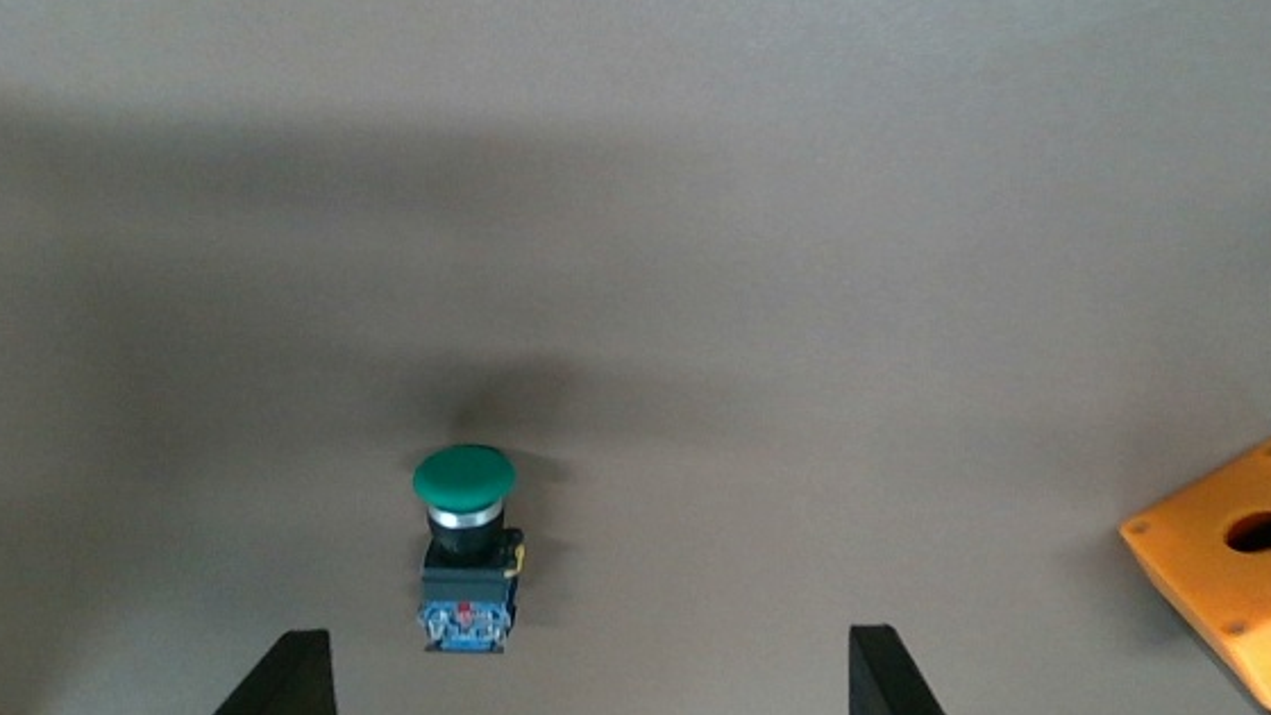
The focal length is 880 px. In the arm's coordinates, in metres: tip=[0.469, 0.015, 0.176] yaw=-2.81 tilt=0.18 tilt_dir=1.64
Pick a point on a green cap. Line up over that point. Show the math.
Green cap: pixel (464, 477)
Spot straight below the gripper: (635, 346)
Offset right in the picture: about -0.064 m
Offset up in the picture: about -0.045 m
Picture right, in the arm's axes = (cos(yaw), sin(yaw)) = (cos(-2.81), sin(-2.81)) = (-0.946, -0.326)
Picture up, in the arm's axes = (-sin(yaw), cos(yaw)) = (0.326, -0.946)
Move = offset right * picture right + offset up * picture up = -0.064 * (-0.946, -0.326) + (-0.045) * (0.326, -0.946) = (0.046, 0.063) m
New position = tip + move = (0.469, 0.015) + (0.046, 0.063) = (0.515, 0.078) m
Distance to move = sqrt(0.046^2 + 0.063^2) = 0.078 m
Lined up to begin with (within 0.02 m)? 0.078 >= 0.02, so no
